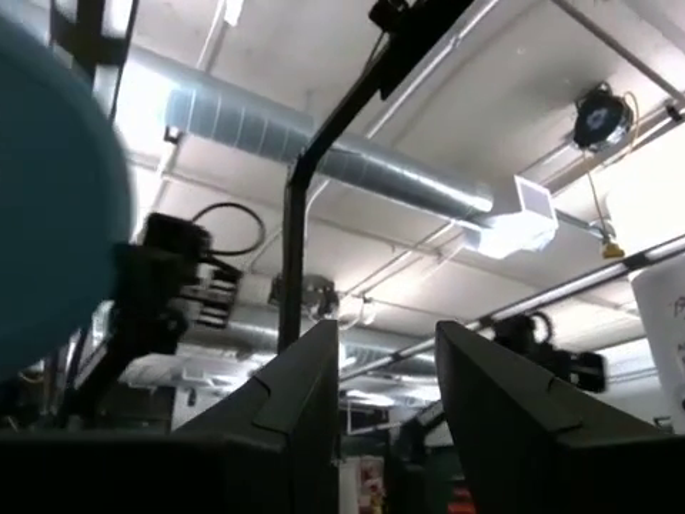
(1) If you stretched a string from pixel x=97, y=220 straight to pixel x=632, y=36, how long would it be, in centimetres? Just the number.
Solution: 259.9
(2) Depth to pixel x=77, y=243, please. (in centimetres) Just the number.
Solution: 35.7
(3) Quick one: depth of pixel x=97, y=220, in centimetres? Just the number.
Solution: 36.3
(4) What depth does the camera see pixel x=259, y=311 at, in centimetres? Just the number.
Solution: 450.3
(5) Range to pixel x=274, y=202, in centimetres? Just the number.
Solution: 336.9
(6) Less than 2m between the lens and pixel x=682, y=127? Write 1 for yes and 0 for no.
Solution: 0
